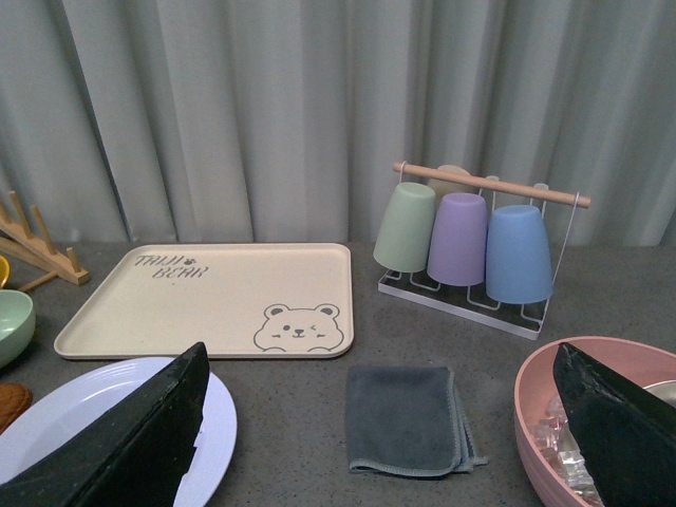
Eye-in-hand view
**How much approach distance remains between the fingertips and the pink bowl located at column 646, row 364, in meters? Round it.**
0.21 m

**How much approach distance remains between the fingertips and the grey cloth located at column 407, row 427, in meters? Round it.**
0.20 m

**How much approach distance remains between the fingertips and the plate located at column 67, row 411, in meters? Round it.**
0.21 m

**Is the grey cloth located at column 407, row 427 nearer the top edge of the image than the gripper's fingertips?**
No

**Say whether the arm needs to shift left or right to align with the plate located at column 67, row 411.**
Left

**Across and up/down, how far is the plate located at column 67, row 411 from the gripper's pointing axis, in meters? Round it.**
0.28 m to the left / 0.27 m down

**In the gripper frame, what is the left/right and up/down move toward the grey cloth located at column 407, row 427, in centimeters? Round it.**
6 cm to the right / 29 cm down

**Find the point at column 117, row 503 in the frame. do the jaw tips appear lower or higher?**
Higher

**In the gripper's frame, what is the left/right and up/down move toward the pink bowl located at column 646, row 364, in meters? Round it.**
0.28 m to the right / 0.21 m down

